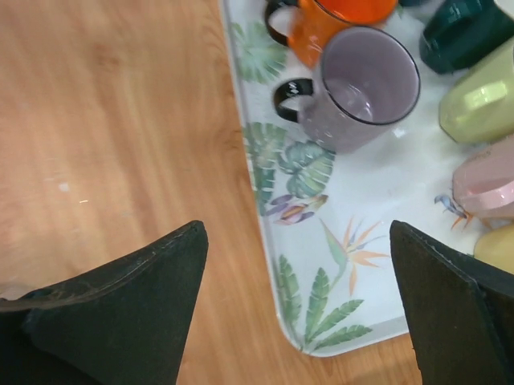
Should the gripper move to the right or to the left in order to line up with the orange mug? Right
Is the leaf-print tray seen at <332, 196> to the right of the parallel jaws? Yep
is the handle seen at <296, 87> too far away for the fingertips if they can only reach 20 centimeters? Nope
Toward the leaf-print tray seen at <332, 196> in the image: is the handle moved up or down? Down
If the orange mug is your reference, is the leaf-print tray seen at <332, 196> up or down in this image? Down
